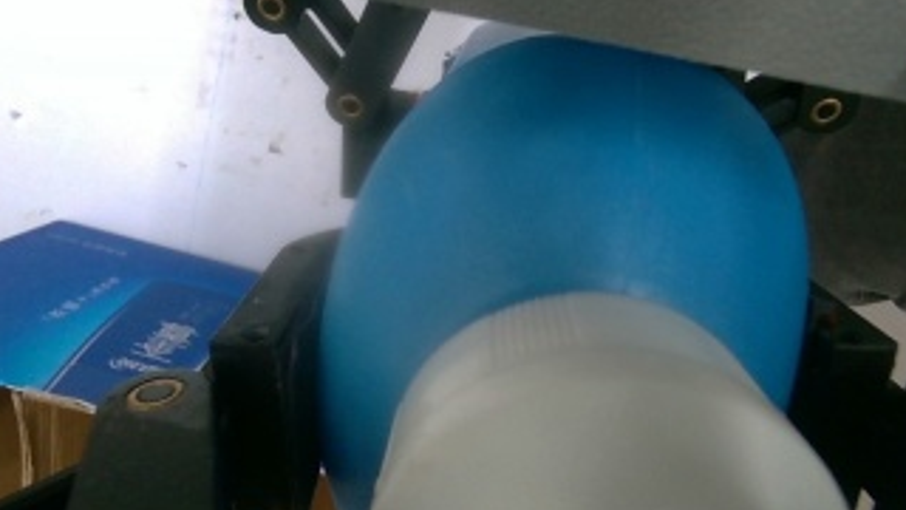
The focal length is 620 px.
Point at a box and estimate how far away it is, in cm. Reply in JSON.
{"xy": [7, 332], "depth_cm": 25.6}
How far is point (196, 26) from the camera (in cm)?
34.5
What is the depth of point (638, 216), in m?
0.07
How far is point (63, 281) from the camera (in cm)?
30.9
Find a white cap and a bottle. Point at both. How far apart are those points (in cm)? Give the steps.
White cap: at (595, 451), depth ≈ 4.7 cm
Bottle: at (567, 313), depth ≈ 6.1 cm
Offset in the image plane ≈ 0.9 cm
Depth offset = 6.1 − 4.7 = 1.4 cm
Total distance = √(offset in the image plane² + depth offset²) = √(0.9² + 1.4²) = 1.7 cm
